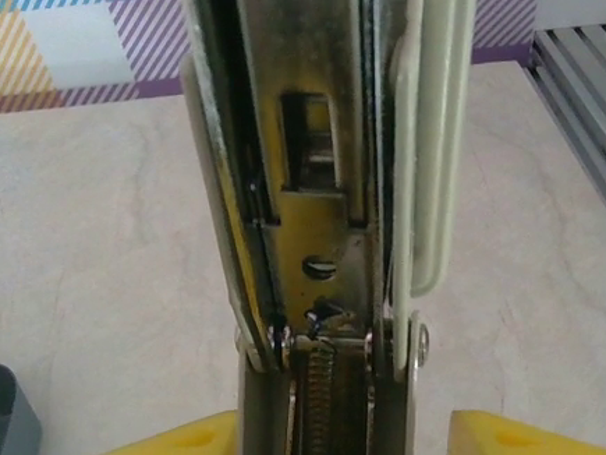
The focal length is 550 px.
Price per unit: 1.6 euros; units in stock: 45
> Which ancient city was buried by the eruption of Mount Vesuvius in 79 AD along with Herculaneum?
Pompeii
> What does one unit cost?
One unit costs 1.6 euros.
> How far is the stapler at pixel (316, 176) from the surface at (447, 327) (inches)? Answer in a sentence.
A straight line from the stapler at pixel (316, 176) to the surface at (447, 327) would be 11 in long.
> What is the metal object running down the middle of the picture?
An opened stapler
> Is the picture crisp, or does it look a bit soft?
A bit soft and grainy
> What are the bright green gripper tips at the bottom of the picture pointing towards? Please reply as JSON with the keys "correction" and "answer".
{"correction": "The tips are yellow, not green", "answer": "They point inward, towards the metal object in the middle"}
